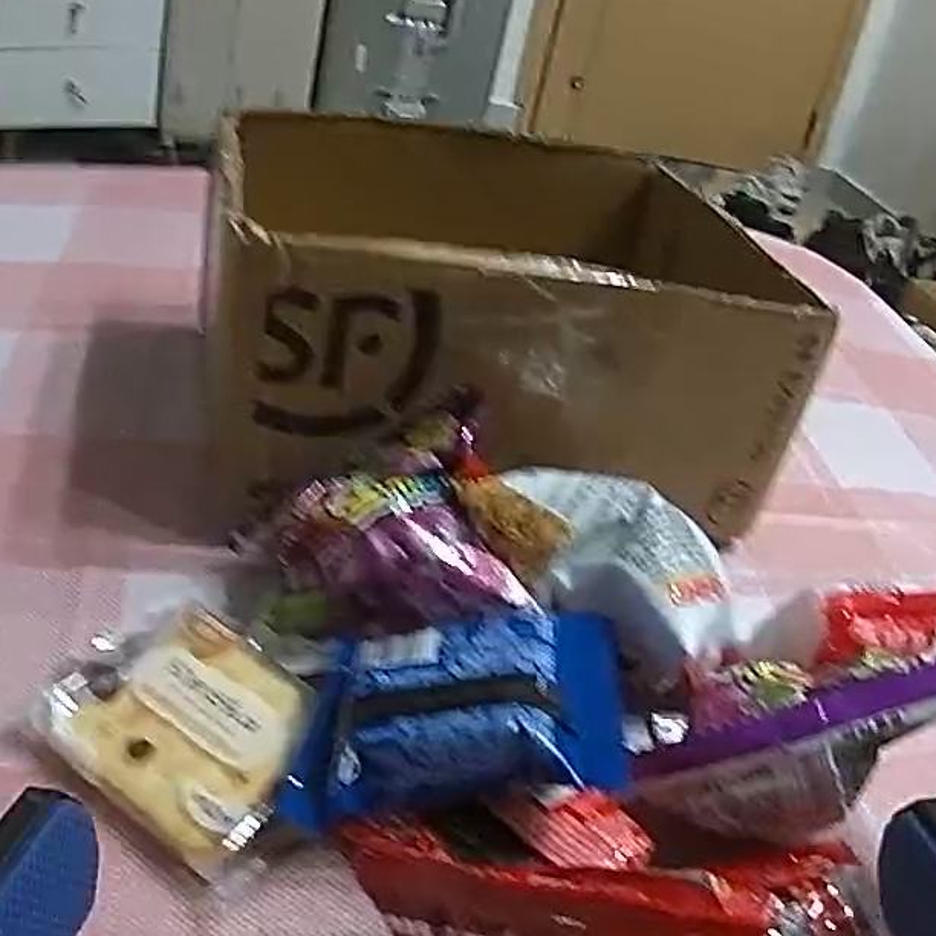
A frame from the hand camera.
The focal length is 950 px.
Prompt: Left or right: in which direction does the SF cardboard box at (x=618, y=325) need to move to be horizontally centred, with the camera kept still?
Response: left

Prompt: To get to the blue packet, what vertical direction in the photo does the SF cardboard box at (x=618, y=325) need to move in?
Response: down

